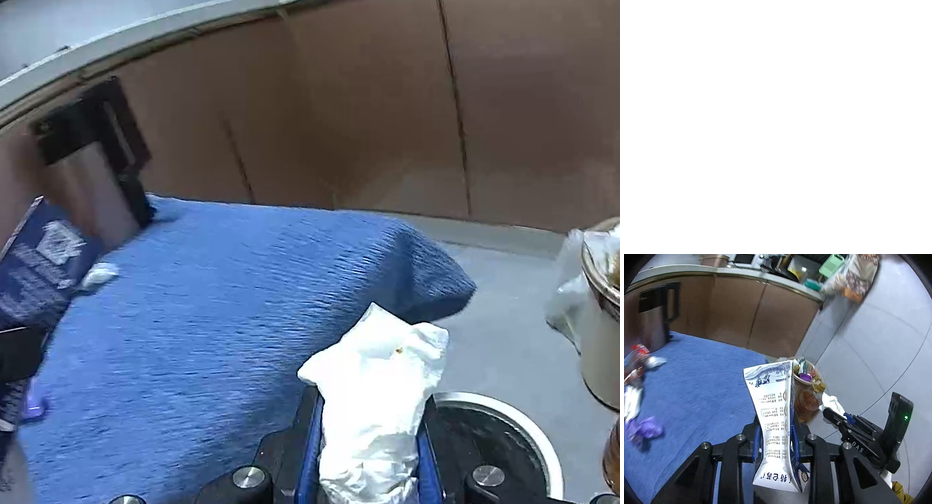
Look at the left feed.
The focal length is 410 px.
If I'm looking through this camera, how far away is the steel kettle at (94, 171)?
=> The depth of the steel kettle at (94, 171) is 53.7 centimetres.
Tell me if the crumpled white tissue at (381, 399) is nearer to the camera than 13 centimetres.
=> Yes.
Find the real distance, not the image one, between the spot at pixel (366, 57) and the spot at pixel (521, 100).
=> As the crow flies, the spot at pixel (366, 57) to the spot at pixel (521, 100) is 39.4 centimetres.
